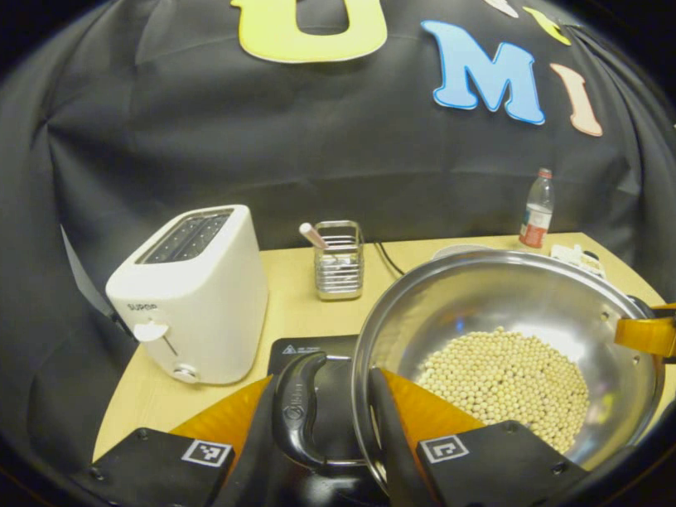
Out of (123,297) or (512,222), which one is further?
(512,222)

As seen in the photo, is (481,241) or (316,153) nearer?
(316,153)

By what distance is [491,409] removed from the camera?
5.79 inches

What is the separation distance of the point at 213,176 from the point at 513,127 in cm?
73.6

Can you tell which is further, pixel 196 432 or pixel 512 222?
pixel 512 222

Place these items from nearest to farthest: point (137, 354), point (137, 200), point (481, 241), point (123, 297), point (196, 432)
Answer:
point (196, 432) < point (123, 297) < point (137, 354) < point (137, 200) < point (481, 241)

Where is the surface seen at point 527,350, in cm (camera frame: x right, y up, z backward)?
(19.3, -10.7, -19.9)

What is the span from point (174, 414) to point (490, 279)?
0.402 metres

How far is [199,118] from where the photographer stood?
1.316 ft

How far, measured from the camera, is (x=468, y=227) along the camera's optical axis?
628 millimetres

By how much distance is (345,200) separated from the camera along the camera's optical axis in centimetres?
56.0

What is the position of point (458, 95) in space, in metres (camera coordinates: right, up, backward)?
(0.289, 0.419, -0.466)

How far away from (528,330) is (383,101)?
52.0cm

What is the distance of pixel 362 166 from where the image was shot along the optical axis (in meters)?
0.526

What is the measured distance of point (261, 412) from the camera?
91mm

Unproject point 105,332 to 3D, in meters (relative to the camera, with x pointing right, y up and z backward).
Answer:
(-0.597, -0.229, -0.454)

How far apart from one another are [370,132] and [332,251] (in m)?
0.295

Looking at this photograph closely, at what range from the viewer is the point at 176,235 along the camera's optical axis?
29.3cm

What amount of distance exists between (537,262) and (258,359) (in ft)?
1.245

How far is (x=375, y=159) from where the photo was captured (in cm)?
52.2

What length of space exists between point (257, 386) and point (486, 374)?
19.1 cm

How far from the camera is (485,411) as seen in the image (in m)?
0.148

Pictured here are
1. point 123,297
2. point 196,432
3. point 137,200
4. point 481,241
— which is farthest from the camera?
point 481,241
